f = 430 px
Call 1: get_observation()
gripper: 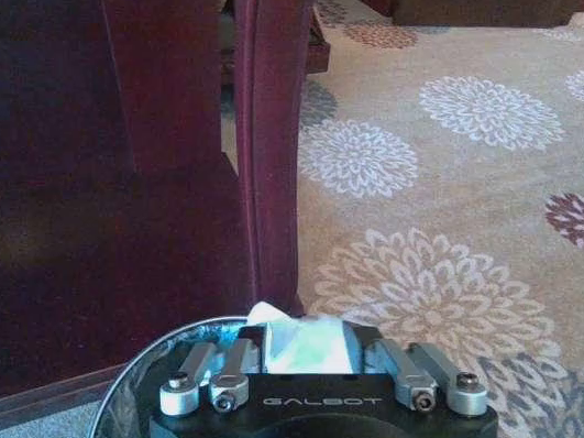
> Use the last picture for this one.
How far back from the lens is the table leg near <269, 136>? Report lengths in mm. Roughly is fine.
492
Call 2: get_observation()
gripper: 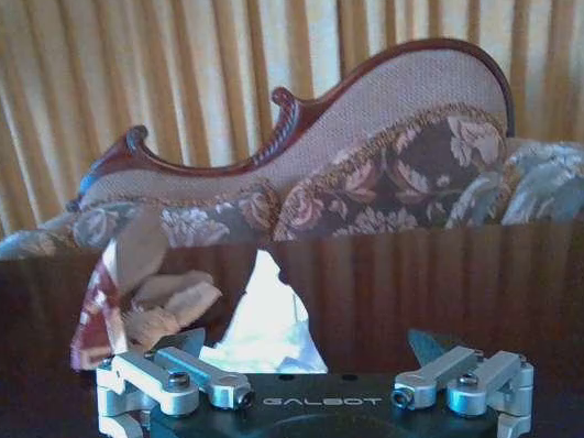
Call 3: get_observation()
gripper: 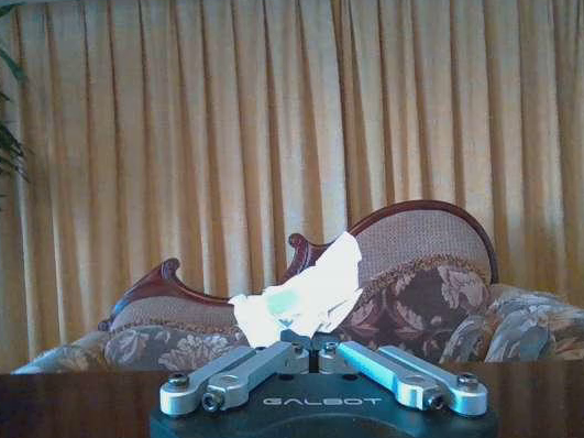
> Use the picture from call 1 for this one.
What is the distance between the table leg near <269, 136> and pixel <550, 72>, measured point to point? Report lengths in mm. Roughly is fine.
1558
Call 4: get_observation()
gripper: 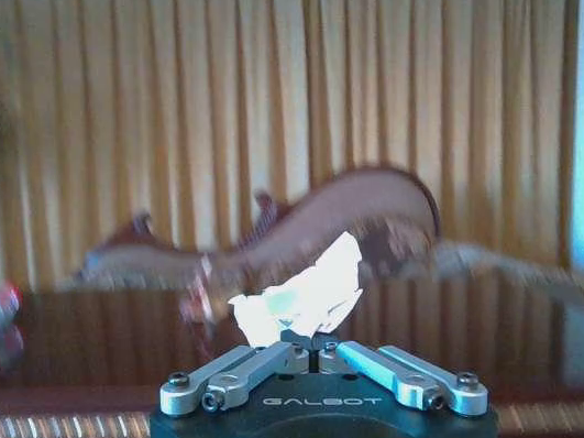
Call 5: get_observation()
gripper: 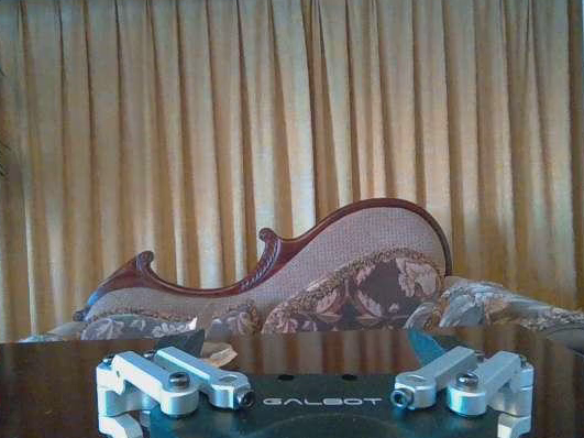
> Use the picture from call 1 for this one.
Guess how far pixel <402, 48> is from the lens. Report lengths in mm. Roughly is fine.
1640
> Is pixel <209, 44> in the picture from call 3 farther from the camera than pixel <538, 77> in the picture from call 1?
yep
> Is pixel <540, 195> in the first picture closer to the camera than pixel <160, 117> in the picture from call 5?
yep
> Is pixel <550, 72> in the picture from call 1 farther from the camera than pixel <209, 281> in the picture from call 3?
nope
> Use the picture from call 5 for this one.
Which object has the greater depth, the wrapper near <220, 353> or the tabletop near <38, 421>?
wrapper
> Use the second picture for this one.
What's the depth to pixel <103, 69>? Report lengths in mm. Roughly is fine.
2077
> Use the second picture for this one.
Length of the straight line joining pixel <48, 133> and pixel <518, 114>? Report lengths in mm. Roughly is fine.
2309
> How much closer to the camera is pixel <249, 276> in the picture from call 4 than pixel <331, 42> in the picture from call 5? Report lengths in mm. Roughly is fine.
673
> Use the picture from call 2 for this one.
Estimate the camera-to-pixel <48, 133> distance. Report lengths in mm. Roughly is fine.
2177
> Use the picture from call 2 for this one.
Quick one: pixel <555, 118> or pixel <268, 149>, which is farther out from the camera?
pixel <555, 118>
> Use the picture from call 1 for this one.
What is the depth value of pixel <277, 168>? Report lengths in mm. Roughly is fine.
518
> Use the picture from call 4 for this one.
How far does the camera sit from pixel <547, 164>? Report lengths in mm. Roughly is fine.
2527
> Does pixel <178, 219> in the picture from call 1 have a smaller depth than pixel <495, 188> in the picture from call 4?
yep
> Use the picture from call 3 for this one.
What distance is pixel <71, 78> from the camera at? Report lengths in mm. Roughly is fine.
2450
